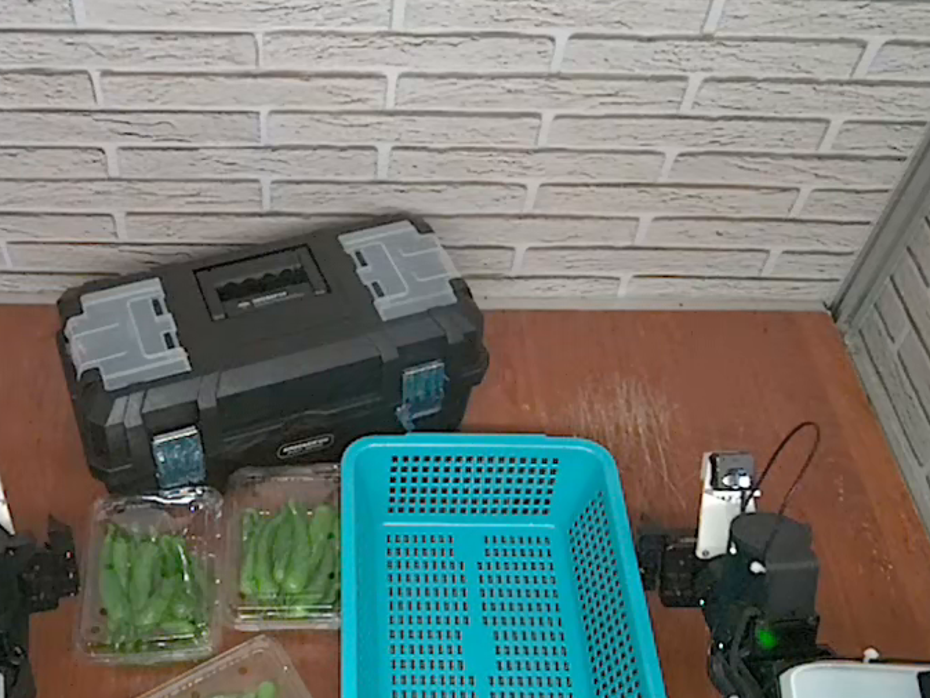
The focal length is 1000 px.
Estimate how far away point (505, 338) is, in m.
1.21
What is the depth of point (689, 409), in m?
1.14
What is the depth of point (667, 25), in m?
0.99
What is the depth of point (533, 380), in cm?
116.6
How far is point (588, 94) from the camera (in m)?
1.06
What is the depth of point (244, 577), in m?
0.98
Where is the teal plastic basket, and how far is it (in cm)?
(498, 640), 94.9 cm
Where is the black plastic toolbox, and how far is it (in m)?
(282, 355), 0.956 m
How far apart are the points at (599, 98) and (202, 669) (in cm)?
71.0
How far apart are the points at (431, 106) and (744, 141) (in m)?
0.35
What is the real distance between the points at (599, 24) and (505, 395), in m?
0.40
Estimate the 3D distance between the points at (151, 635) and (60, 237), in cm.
52.2
